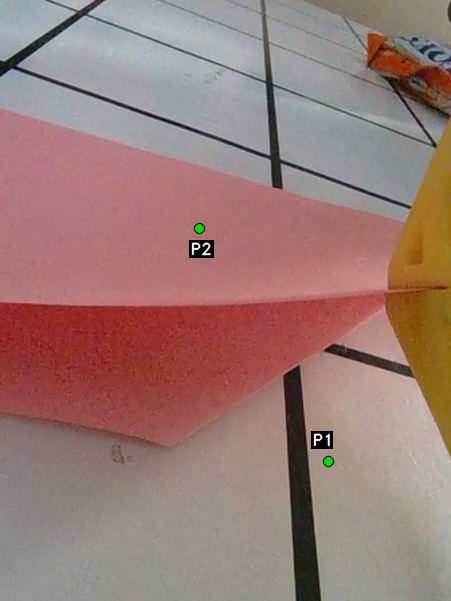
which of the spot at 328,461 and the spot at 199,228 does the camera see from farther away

Measured from the camera, the farther of the spot at 328,461 and the spot at 199,228 is the spot at 199,228.

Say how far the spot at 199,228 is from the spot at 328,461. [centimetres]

The estimated distance from the spot at 328,461 to the spot at 199,228 is 6.4 cm.

